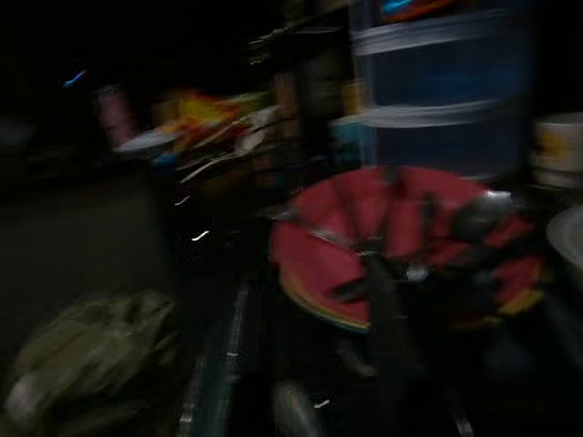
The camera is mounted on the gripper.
Prompt: For this image, is the camera closer to pixel [498, 301] or not, when compared with pixel [542, 187]? Yes or no?
Response: Yes

Prompt: Any idea how far pixel [498, 301] is from pixel [408, 17]?
Response: 0.353 m

Prompt: How far is pixel [404, 39] located from pixel [542, 187]?
Response: 0.257 m

Prompt: Judging from the image, how far is pixel [352, 306] from pixel [449, 20]?
Response: 0.354 m

Prompt: Is pixel [352, 306] nearer than 0.2 m to the camera or not? Yes or no?
Response: No

Prompt: How far into the scene is pixel [348, 310], counting from the camera?
Response: 0.270 m

